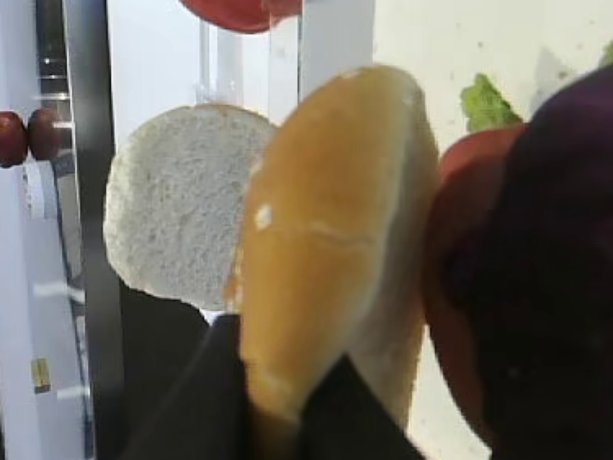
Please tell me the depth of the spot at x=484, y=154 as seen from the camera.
6.3 in.
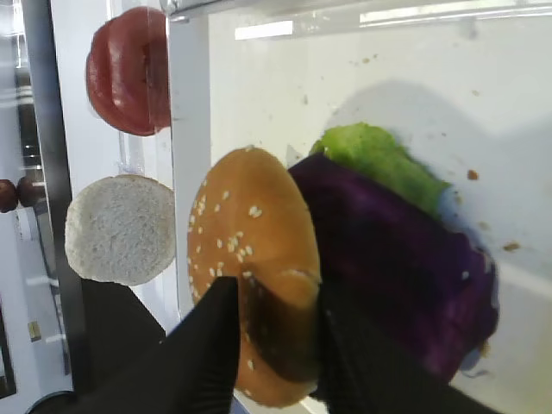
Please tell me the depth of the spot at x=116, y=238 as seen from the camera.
12.2 in.
